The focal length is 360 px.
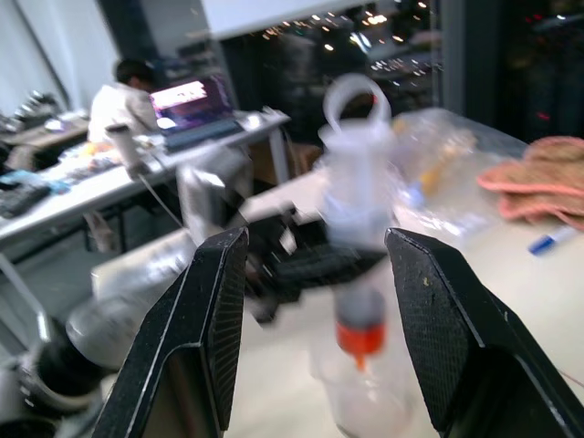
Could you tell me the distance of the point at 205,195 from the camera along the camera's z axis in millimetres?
211

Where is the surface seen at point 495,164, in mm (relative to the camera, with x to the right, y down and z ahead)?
(358, -91, 616)

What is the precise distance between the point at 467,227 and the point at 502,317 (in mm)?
517

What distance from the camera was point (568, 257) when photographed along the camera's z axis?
438mm

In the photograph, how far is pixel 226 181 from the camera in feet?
0.688

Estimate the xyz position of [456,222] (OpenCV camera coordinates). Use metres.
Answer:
(0.254, 0.007, 0.542)

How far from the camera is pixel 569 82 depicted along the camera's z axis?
3.153 ft

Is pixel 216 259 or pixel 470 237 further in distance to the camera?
pixel 470 237

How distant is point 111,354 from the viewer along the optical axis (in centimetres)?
27.0

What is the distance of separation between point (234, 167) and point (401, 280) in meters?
0.147

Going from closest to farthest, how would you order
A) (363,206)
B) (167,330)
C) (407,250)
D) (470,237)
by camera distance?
(167,330) → (407,250) → (363,206) → (470,237)

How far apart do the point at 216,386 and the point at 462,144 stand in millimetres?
728

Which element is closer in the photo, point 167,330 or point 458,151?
point 167,330

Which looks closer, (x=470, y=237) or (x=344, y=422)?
(x=344, y=422)

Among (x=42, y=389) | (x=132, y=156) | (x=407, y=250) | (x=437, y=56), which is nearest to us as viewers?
(x=407, y=250)

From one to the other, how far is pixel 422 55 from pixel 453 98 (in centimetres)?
15.8

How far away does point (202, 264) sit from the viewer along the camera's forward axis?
74 mm

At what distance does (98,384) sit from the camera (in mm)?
286

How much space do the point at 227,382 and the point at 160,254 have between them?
0.768 ft

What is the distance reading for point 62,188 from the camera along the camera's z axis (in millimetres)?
1359

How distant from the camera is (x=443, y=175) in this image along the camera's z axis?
25.02 inches

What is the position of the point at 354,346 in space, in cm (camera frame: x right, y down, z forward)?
(4.1, 8.0, 22.4)

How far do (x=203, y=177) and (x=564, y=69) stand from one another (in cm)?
115.5
